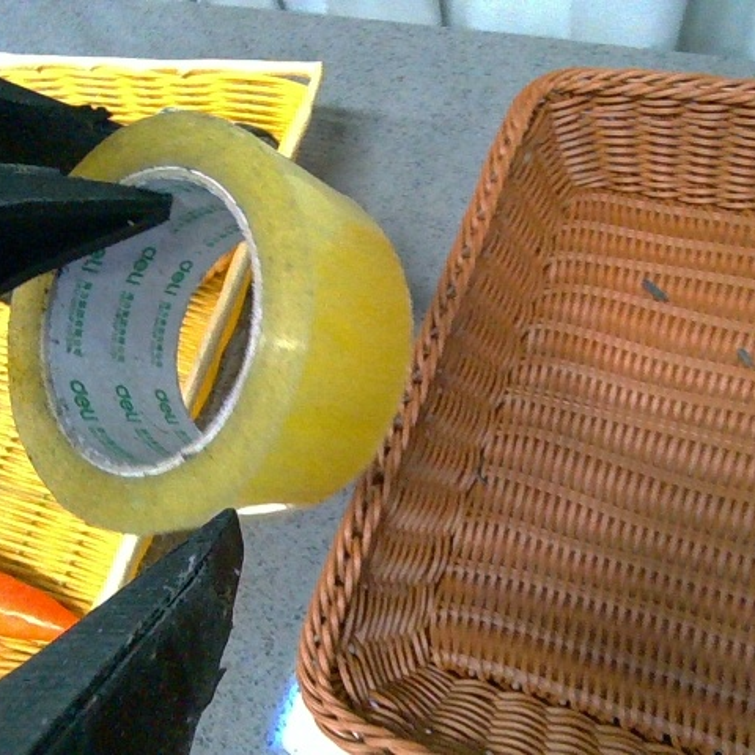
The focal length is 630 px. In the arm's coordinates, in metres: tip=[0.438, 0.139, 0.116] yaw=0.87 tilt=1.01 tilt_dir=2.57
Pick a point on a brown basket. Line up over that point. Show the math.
Brown basket: at (405, 472)
Spot straight below the gripper: (538, 638)
Offset right in the image ~ -0.052 m
Offset up in the image ~ 0.065 m
Image right, in the arm's axes = (cos(yaw), sin(yaw)) = (cos(0.87), sin(0.87)) = (0.645, 0.764)
Image up, in the arm's axes = (-sin(yaw), cos(yaw)) = (-0.764, 0.645)
Move = offset right * image right + offset up * image up = -0.052 * (0.645, 0.764) + 0.065 * (-0.764, 0.645) = (-0.083, 0.002) m
New position = tip + move = (0.438, 0.139) + (-0.083, 0.002) = (0.355, 0.141) m
Length of the move = sqrt((-0.083)**2 + 0.002**2) = 0.083 m
Lined up before the move (within 0.02 m)? 0.083 >= 0.02, so no
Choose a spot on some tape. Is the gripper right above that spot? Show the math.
Tape: at (291, 348)
Spot straight below the gripper: (538, 638)
Offset right in the image ~ -0.045 m
Offset up in the image ~ 0.046 m
Image right, in the arm's axes = (cos(yaw), sin(yaw)) = (cos(0.87), sin(0.87)) = (0.645, 0.764)
Image up, in the arm's axes = (-sin(yaw), cos(yaw)) = (-0.764, 0.645)
Move = offset right * image right + offset up * image up = -0.045 * (0.645, 0.764) + 0.046 * (-0.764, 0.645) = (-0.064, -0.005) m
New position = tip + move = (0.438, 0.139) + (-0.064, -0.005) = (0.374, 0.134) m
Length of the move = sqrt((-0.064)**2 + (-0.005)**2) = 0.064 m
Lined up (within 0.02 m)? 0.064 >= 0.02, so no
